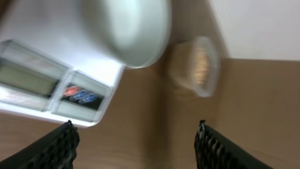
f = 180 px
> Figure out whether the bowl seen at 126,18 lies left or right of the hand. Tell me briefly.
I'm going with left.
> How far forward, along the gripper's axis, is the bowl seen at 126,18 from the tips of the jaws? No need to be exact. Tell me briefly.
0.18 meters forward.
